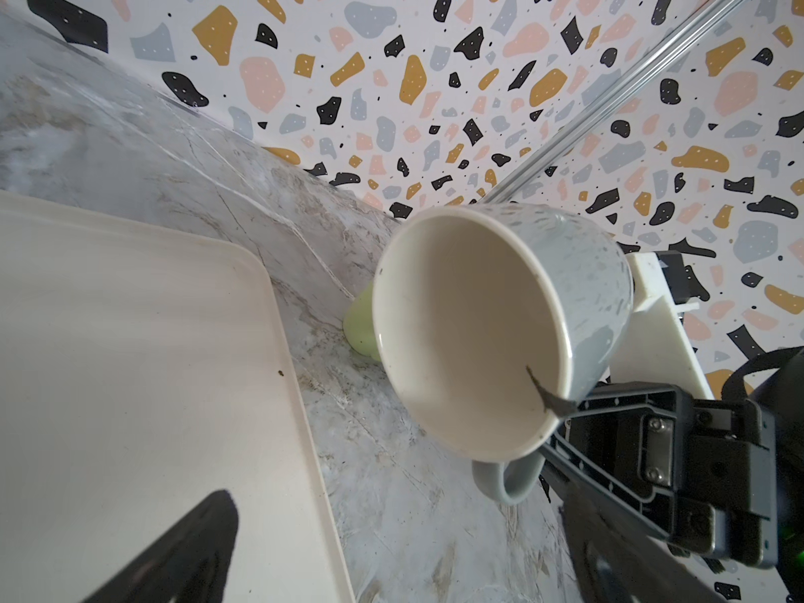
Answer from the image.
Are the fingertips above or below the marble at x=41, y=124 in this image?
The fingertips appear below the marble at x=41, y=124 in the image.
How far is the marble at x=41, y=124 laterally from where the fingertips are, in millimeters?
Roughly 278 mm left.
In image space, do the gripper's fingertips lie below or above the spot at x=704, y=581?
In the camera image, the gripper's fingertips are above the spot at x=704, y=581.
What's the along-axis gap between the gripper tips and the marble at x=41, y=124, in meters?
About 0.233 m.
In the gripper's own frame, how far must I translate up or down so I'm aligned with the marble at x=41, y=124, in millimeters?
Move the gripper 93 mm up.
